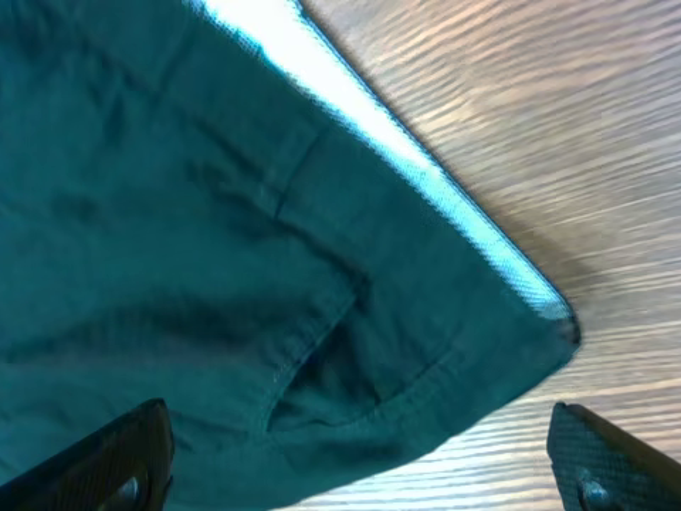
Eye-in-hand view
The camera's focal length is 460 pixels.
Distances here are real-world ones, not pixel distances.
How much distance lies between the point at (528, 354) and the point at (95, 288), point to point? A rough figure will do. Tell me briefly. roughly 9 in
Looking at this photo, what's the depth of the point at (627, 209)? A rough figure will do. Answer in a sentence. Its depth is about 6 in.
The point at (166, 362) — depth? A rough figure will do. Answer in a sentence. I'd estimate 10 in.
Looking at this photo, what's the depth of the point at (664, 481)? A rough figure will do. Tell me briefly. Close to 2 in.
nearer the camera? the point at (244, 419) or the point at (528, 354)
Tell me briefly. Closer: the point at (528, 354)
Tell me how far into the scene the point at (68, 112) sits, measured from the camera. A rough figure will do. Tell me briefly. Roughly 9 in.
In the actual world, the point at (166, 362) is how far from the point at (244, 419)? A rough figure will do. Tell me briefly. About 2 in apart.
What's the distance to the point at (95, 288) from the camera position? A rough figure will do. Tell me briefly. 11 in, roughly.
